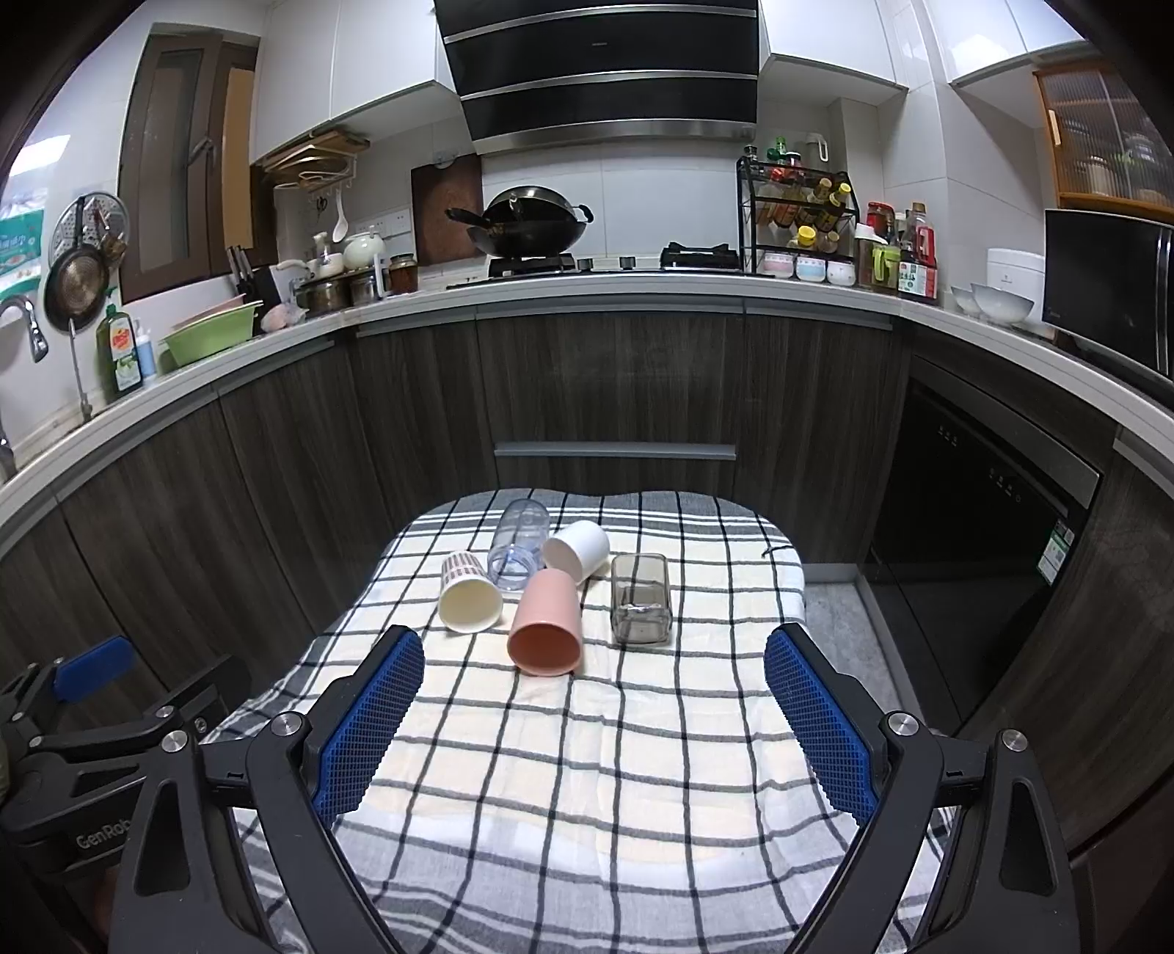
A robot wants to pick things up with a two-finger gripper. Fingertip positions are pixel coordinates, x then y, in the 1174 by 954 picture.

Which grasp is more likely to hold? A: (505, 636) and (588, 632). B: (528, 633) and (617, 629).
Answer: A

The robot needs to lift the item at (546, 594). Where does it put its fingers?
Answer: [[511, 615], [590, 613]]

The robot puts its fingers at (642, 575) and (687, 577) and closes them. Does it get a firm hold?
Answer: No

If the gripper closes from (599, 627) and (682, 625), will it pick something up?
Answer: Yes

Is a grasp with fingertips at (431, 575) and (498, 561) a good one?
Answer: No

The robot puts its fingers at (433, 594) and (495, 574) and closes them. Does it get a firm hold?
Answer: Yes

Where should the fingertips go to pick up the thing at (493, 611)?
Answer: [[436, 590], [493, 575]]

